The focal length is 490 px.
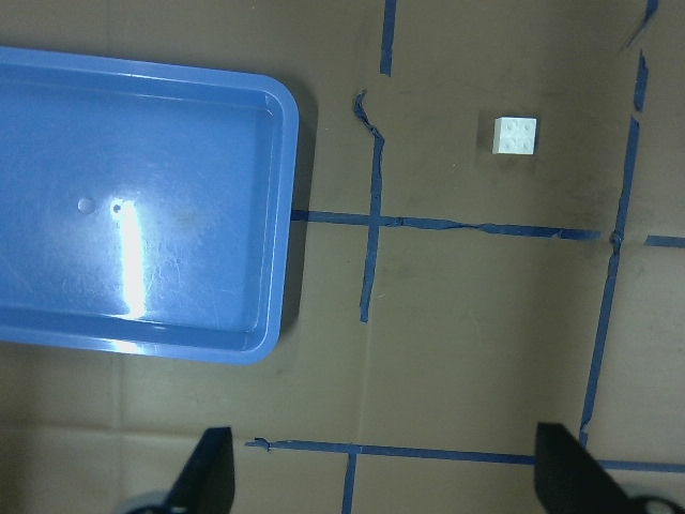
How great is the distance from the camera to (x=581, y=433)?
0.516m

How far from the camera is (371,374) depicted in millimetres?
503

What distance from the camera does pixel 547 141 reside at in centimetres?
46.6

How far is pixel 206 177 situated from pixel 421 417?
1.057 ft

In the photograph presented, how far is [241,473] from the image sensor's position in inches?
20.47

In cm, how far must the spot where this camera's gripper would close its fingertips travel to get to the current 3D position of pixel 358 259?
32.8

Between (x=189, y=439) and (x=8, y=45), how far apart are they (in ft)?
1.364

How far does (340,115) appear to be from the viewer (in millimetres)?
460

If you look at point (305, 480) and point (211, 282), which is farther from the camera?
point (305, 480)

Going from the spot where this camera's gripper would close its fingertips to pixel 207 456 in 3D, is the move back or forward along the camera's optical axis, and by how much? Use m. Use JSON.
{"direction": "back", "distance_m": 0.034}

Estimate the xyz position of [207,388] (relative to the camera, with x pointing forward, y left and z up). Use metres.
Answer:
(0.504, 0.145, -0.137)

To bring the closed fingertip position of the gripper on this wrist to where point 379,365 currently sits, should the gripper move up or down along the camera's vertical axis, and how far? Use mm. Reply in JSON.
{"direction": "down", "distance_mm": 54}

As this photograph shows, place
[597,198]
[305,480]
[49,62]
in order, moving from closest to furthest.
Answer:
[49,62], [597,198], [305,480]

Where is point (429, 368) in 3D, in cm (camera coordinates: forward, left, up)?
(50.2, -8.2, -11.7)

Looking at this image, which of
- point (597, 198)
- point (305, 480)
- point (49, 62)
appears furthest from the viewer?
point (305, 480)

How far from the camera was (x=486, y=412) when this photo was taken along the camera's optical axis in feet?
1.676

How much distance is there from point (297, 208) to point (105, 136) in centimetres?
18.9

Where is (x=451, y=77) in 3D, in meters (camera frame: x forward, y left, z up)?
(0.456, -0.094, 0.162)

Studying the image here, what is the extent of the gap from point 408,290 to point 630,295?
8.75 inches

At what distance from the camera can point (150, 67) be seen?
425 millimetres

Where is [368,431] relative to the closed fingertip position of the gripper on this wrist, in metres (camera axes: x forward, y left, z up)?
(0.353, -0.010, -0.124)

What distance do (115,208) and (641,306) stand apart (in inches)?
20.68

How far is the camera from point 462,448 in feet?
1.697

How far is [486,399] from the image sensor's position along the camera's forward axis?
1.668ft

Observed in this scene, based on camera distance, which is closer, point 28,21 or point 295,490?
point 28,21

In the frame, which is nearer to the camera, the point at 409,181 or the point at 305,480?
the point at 409,181

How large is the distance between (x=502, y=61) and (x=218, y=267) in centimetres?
32.9
